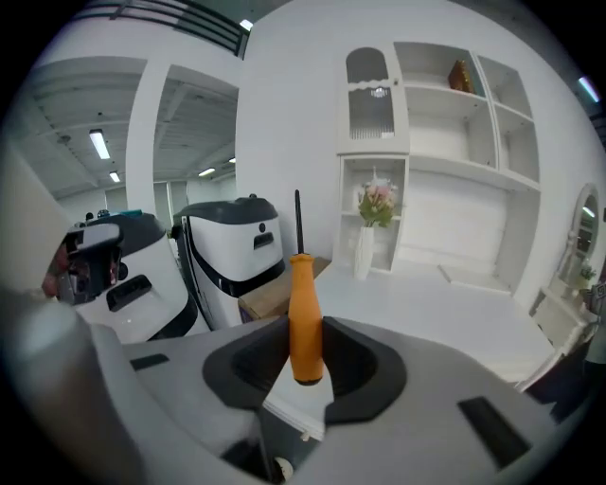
Seen from the camera, the point at (268, 146) lies at a depth of 39.6 inches.
Of the screwdriver at (304, 318) and the point at (427, 218), the camera is farther from the point at (427, 218).
Straight-line distance, the point at (205, 143) to the screwdriver at (304, 318): 160.6 inches.
From the camera's viewpoint, the closer of the point at (309, 140) and the point at (205, 143) is the point at (309, 140).
From the viewpoint of this photo, the point at (253, 152) is 43.4 inches away.
The point at (213, 153) appears at a camera distance of 122.4 inches.
In this image, the depth of the point at (364, 275) is roughly 21.8 inches.
